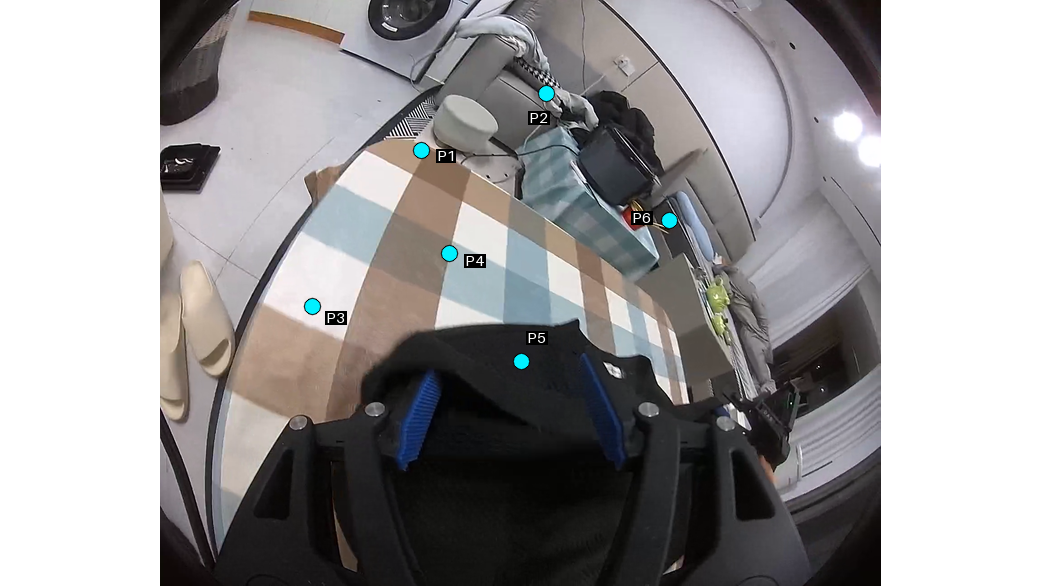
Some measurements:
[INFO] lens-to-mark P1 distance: 33.9 cm
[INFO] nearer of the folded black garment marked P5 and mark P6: The folded black garment marked P5
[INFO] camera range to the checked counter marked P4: 28.9 cm
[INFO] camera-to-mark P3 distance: 17.2 cm
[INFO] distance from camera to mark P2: 139.3 cm
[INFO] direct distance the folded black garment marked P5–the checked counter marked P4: 13.5 cm
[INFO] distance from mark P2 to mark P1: 146.8 cm
